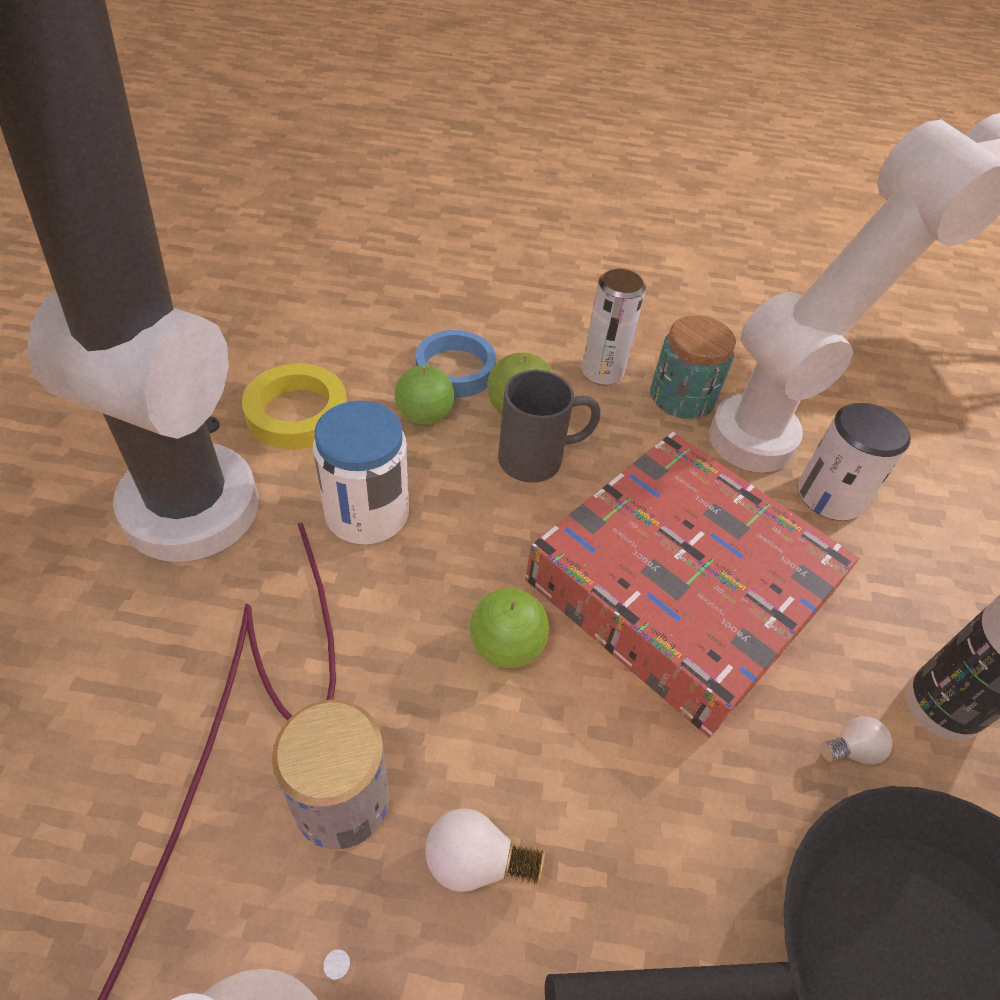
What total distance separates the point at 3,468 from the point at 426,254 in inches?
23.31

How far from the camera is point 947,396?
96.5 cm

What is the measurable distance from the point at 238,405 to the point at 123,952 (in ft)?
1.781

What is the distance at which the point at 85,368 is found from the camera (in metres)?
0.576

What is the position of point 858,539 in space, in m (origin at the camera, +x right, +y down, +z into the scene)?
(0.378, 0.042, 0.809)

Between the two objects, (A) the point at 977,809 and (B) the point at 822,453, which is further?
(B) the point at 822,453

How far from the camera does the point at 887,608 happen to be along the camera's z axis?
75.6 cm

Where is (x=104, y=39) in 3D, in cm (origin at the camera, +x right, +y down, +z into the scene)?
(-23.4, -27.3, 45.4)

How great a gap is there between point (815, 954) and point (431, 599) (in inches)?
16.27

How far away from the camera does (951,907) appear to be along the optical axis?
1.910 ft

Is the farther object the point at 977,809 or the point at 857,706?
the point at 857,706

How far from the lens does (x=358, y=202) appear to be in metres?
1.156

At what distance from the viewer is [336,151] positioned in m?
1.248

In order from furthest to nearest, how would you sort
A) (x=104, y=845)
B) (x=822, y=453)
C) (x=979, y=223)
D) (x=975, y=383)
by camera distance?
(x=975, y=383), (x=822, y=453), (x=979, y=223), (x=104, y=845)

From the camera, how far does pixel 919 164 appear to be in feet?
2.164

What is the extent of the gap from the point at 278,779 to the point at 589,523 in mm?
354

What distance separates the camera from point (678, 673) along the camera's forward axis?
63.8cm
